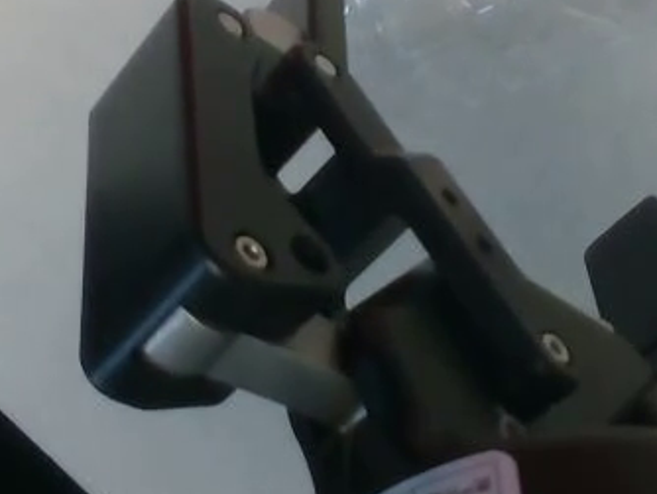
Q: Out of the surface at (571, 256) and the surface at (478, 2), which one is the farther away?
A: The surface at (571, 256)
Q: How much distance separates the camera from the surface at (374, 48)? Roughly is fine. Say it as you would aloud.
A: Three hundred ninety-eight millimetres
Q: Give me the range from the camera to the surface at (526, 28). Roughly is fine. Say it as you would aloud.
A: Three hundred eighty-one millimetres
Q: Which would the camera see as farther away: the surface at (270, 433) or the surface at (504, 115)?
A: The surface at (270, 433)
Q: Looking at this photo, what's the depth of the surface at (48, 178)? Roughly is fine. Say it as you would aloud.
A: Four hundred seventy-five millimetres
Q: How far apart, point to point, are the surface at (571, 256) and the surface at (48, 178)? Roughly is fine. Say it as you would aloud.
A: Two hundred six millimetres
